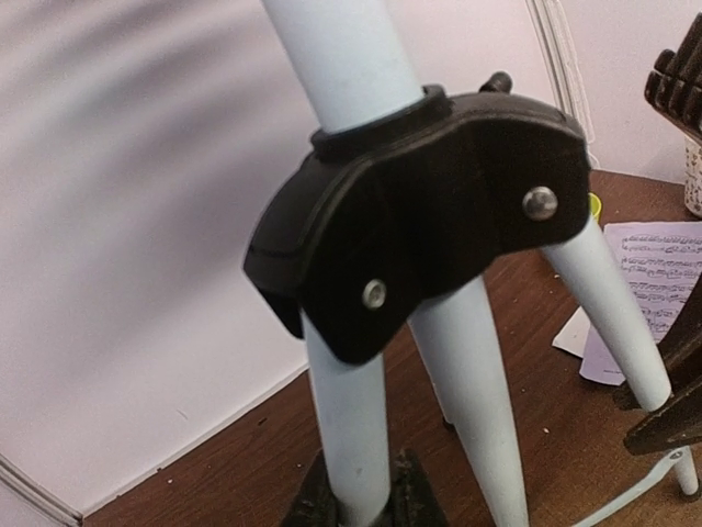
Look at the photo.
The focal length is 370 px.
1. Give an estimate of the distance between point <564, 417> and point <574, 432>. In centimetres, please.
Somewhere around 1.9 cm.
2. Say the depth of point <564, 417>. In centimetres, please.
Maybe 28.8 cm.
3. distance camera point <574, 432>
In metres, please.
It's roughly 0.272 m from the lens.
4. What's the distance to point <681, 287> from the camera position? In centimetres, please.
The camera is 32.2 cm from point <681, 287>.
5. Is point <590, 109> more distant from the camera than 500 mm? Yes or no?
Yes
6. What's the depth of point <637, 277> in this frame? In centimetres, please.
Point <637, 277> sits about 36.9 cm away.
